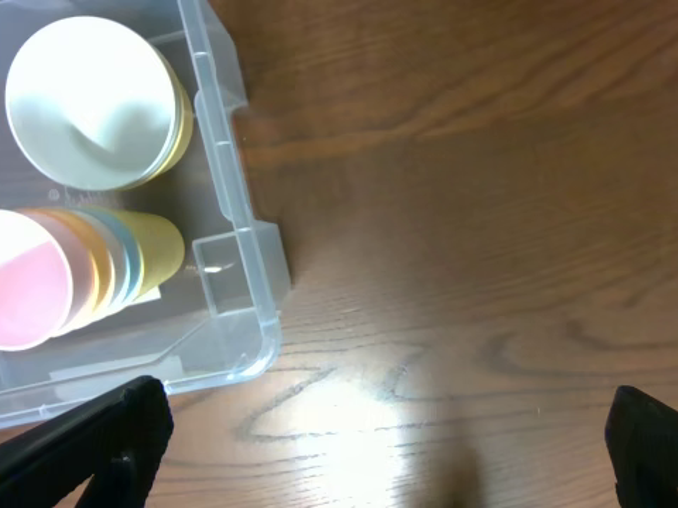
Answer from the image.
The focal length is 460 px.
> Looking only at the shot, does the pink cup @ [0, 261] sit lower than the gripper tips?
No.
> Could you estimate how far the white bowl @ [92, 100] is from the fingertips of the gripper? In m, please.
0.385 m.
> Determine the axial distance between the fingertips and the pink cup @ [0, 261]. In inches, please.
5.7 in.
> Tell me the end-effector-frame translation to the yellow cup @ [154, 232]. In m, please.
0.174 m to the left, 0.059 m down, 0.249 m forward.
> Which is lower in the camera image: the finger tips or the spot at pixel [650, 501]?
The spot at pixel [650, 501].
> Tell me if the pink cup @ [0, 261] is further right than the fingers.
No.
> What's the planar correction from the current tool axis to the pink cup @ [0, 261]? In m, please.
0.204 m to the left, 0.034 m down.
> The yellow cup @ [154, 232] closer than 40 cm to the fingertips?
Yes.
